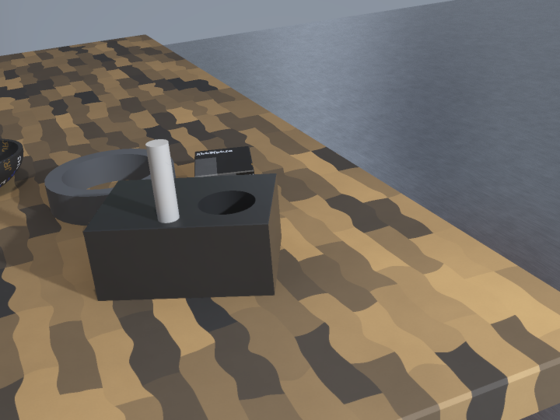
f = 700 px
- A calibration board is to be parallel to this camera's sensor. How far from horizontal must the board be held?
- Approx. 65°
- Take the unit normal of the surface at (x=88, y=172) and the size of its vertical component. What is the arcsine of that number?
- Approx. 0°
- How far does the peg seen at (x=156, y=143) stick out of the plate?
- Approx. 1.9 in
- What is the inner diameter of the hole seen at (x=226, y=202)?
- Approx. 1.4 in
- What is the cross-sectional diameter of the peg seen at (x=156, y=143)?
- Approx. 0.5 in
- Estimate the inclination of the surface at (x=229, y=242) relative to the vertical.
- Approx. 0°
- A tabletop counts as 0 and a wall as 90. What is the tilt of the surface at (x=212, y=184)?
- Approx. 0°
